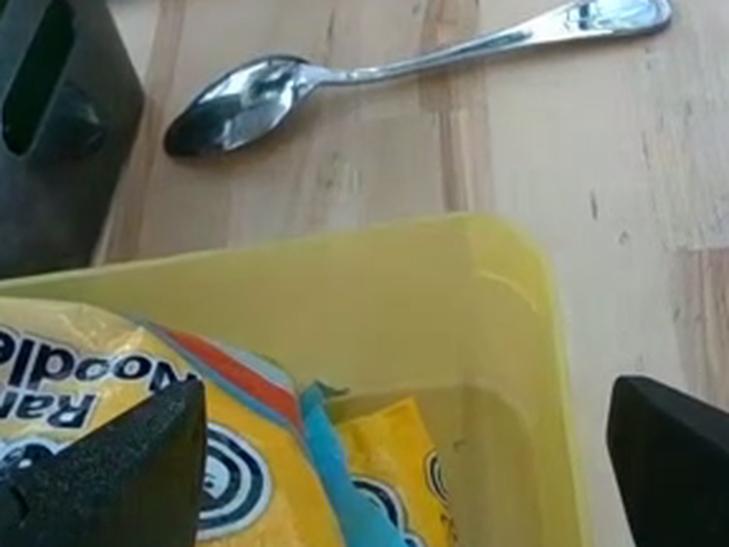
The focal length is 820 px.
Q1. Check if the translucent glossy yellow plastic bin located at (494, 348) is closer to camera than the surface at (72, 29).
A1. yep

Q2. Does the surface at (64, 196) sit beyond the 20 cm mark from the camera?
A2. yep

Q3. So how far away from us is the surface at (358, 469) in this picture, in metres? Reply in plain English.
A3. Along the camera's viewing axis, the surface at (358, 469) is 0.190 m out.

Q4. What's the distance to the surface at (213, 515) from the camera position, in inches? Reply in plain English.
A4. Along the camera's viewing axis, the surface at (213, 515) is 4.9 in out.

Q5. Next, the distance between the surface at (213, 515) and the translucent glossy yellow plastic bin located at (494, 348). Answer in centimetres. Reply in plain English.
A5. The segment joining the surface at (213, 515) and the translucent glossy yellow plastic bin located at (494, 348) has a length of 10.0 cm.

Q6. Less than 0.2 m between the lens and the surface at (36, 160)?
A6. nope

